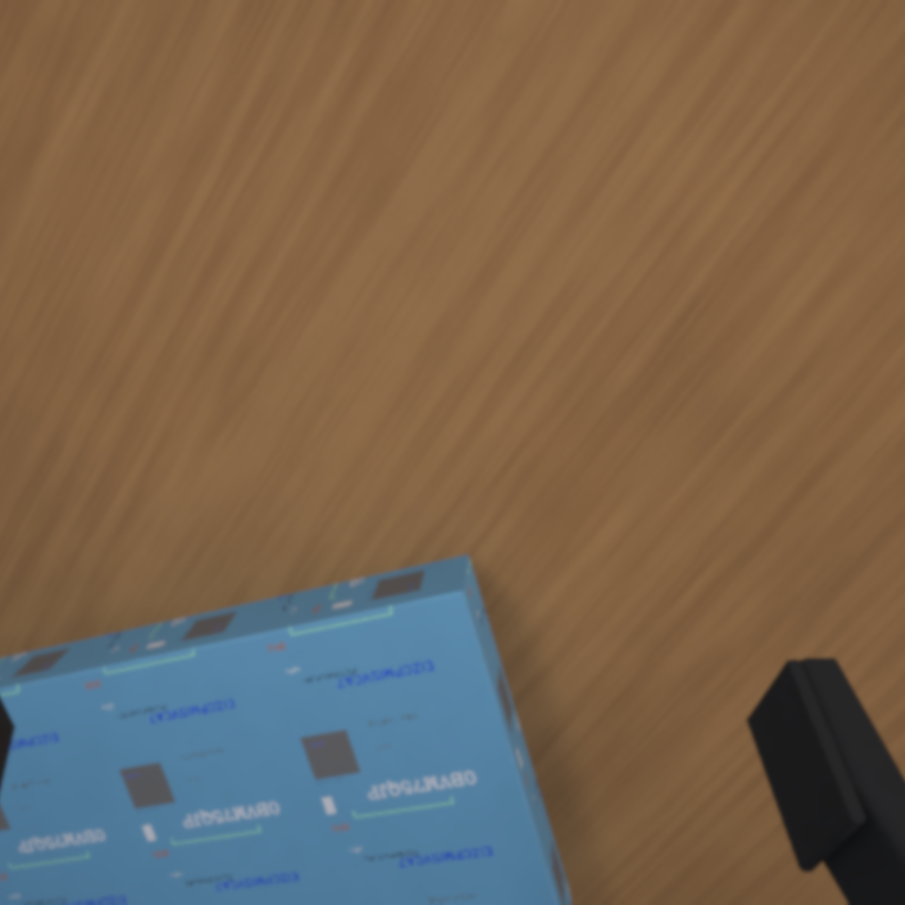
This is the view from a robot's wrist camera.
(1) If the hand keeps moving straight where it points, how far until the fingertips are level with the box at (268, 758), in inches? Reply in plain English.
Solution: Along the tool axis, the box at (268, 758) sits beyond the tool tip by 2.3 in.
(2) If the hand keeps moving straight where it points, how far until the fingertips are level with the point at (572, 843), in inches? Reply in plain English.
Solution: Along the tool axis, the point at (572, 843) sits beyond the tool tip by 1.8 in.
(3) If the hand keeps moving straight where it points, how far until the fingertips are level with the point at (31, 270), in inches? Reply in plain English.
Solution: Along the tool axis, the point at (31, 270) sits beyond the tool tip by 6.4 in.
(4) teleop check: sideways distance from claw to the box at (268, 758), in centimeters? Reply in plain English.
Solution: The horizontal offset in the image from the tool tip to the box at (268, 758) is 2.3 cm to the left.
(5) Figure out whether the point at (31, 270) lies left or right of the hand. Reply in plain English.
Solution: Measured against the claw, the point at (31, 270) lies left.
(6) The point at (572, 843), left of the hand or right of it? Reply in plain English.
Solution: To grasp the point at (572, 843), the jaws have to slide right.
